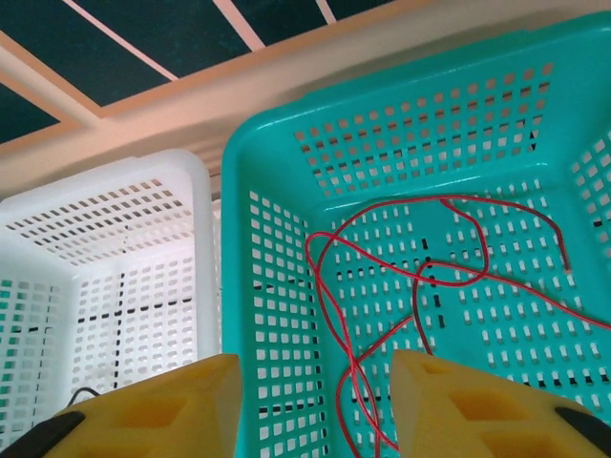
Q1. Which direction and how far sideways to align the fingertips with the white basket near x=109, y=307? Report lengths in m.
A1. 0.201 metres to the left

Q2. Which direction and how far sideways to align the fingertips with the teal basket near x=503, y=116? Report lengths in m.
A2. 0.132 metres to the right

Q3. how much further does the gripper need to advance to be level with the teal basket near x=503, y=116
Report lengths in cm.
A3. 19.6 centimetres

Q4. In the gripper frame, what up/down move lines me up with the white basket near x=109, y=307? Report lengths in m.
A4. 0.164 metres down

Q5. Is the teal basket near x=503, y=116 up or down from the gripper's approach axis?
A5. up

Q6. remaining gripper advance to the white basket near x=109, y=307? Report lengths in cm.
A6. 23.7 centimetres

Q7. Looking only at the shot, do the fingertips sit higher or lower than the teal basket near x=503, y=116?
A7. lower

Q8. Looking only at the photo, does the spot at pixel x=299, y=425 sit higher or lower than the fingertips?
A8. lower

